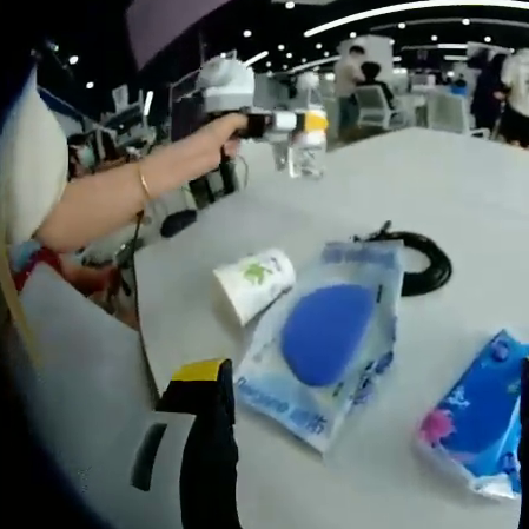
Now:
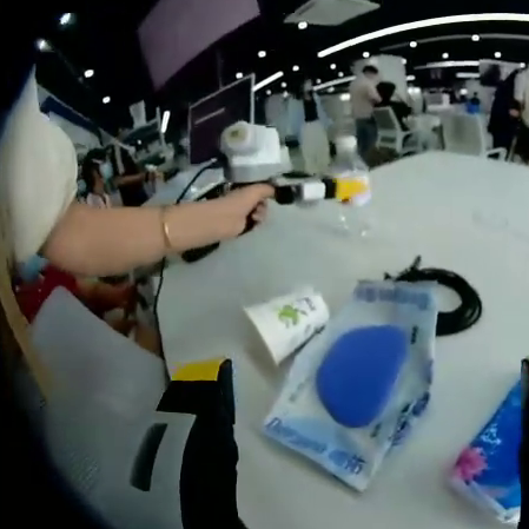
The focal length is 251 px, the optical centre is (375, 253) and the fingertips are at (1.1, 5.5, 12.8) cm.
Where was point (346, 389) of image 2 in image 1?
[310, 347]
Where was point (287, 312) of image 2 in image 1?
[253, 270]
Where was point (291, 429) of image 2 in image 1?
[255, 388]
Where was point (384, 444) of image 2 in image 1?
[345, 403]
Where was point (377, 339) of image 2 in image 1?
[342, 298]
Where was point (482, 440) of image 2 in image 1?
[449, 401]
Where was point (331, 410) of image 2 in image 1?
[295, 369]
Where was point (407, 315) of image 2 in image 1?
[372, 274]
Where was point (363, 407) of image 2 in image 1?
[327, 365]
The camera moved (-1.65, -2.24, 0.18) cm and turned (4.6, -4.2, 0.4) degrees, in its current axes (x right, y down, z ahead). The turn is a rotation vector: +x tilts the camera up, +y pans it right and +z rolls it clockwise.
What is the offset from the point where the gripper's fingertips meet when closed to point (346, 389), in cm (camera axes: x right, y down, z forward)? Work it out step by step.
In image 1: (310, 347)
Lens distortion: too large to triangulate
Depth ≈ 19.8 cm
Right of the camera ≈ -2.5 cm
Down from the camera ≈ 12.1 cm
Offset = (right, down, depth) - fingertips = (-2.5, 12.1, 19.8) - (1.1, 5.5, 12.8) = (-3.6, 6.6, 7.0) cm
Between the fingers? no
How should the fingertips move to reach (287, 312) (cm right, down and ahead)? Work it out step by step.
In image 1: (253, 270)
Lens distortion: too large to triangulate
Depth ≈ 22.8 cm
Right of the camera ≈ -8.5 cm
Down from the camera ≈ 5.7 cm
Offset = (right, down, depth) - fingertips = (-8.5, 5.7, 22.8) - (1.1, 5.5, 12.8) = (-9.6, 0.2, 10.0) cm
Between the fingers? no
